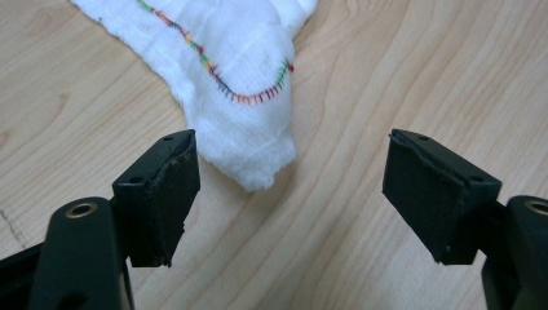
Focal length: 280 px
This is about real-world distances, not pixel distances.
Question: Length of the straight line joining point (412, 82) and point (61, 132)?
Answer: ~19.0 cm

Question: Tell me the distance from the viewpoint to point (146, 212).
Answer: ~6.8 cm

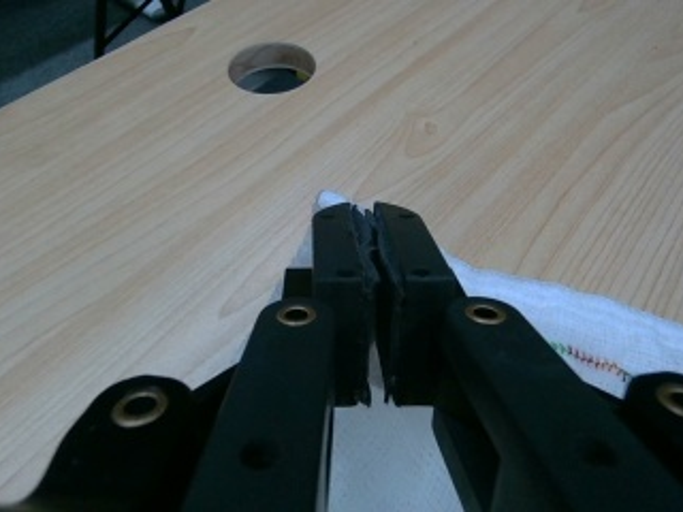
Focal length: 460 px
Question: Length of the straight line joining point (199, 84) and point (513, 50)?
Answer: ~18.2 cm

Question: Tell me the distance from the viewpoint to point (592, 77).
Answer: ~25.9 cm

